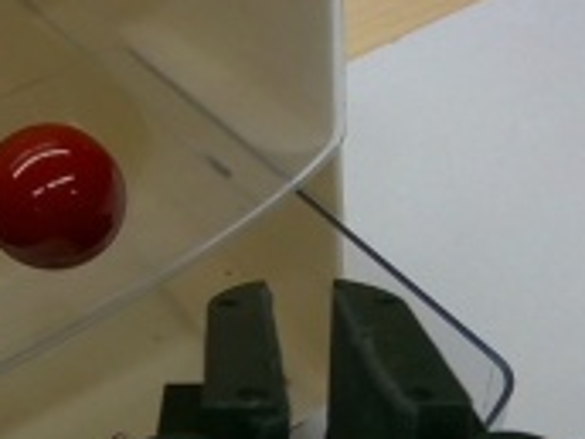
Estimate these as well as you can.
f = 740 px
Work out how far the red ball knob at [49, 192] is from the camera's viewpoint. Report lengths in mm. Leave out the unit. 85
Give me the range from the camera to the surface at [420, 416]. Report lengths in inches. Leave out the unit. 2.8
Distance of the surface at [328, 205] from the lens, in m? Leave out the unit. 0.166
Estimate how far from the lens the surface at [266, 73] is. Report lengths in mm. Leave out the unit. 151
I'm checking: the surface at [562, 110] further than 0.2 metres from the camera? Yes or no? yes
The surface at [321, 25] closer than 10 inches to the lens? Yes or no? yes
